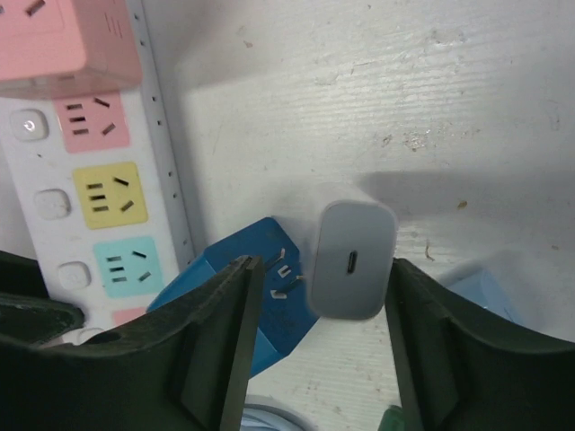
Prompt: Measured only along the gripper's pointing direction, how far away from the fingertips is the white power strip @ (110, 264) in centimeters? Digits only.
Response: 3.8

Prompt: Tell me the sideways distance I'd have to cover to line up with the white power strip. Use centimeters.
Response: left: 12.0

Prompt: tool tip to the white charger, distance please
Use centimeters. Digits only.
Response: 2.6

